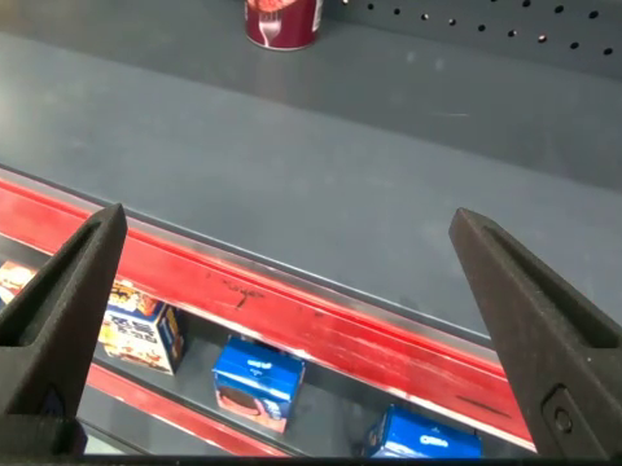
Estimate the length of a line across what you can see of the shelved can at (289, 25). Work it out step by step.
Physical span ~ 7.1 cm
Opposite edges: (245, 25), (319, 25)
Span in pixels = 319 - 245 = 74 px
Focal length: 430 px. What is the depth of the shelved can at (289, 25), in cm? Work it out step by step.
Depth = focal length * physical span / span in pixels = 430 * 7.1 / 74 = 41.3 cm
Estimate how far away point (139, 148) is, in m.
0.32
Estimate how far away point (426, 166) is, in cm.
31.0
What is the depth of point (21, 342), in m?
0.08
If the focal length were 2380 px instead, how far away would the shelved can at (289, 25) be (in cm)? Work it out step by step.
Depth = focal length * physical span / span in pixels = 2380 * 7.1 / 74 = 228.4 cm
